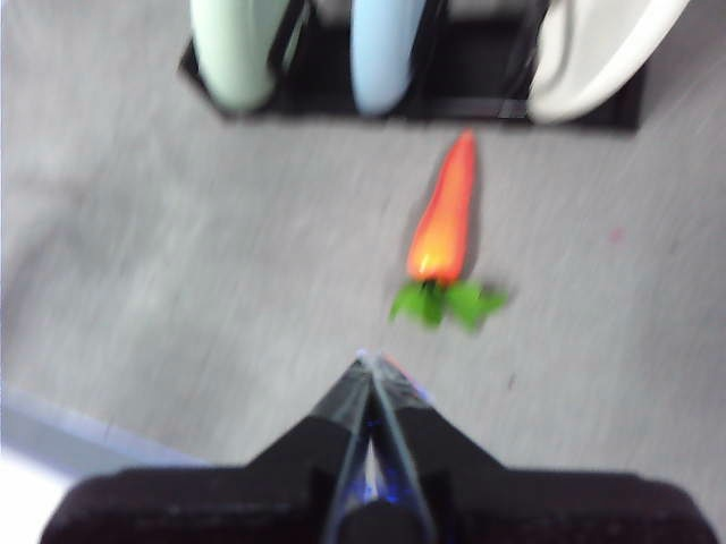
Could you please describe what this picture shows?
A dark gripper points towards a toy-like carrot on a grey surface, with a black rack holding pale green, blue and white rounded items behind it.
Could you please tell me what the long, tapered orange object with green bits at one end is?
It looks like a toy carrot.
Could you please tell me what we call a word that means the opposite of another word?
An antonym
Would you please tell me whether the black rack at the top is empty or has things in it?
It has things in it.
Report fingertip-to-rack at x=477, y=109 range. In cm, please. Tell me briefly.
About 34.8cm from the rack at x=477, y=109.
